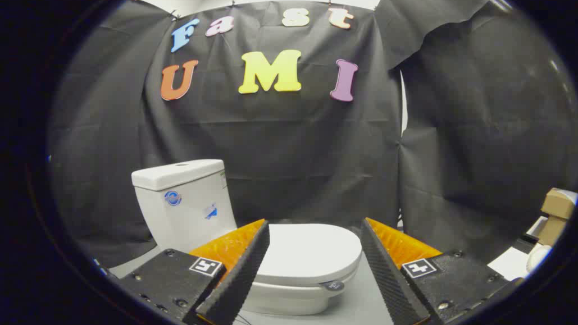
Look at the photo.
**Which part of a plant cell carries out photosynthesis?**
The chloroplast

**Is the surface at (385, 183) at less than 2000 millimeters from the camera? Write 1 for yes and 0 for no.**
1

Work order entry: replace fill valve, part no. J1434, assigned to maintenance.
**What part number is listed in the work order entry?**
The part number listed is J1434.

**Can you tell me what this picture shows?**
It shows a fisheye view from a gripper facing a white toilet, with black fabric and bright decorative letters behind it and some boxes off to the right.

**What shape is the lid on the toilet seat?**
A rounded oval

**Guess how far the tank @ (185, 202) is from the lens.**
It's about 422 millimeters away.

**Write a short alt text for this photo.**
A white toilet stands in front of black curtains with colorful letters hung above it, seen between two gripper fingers.

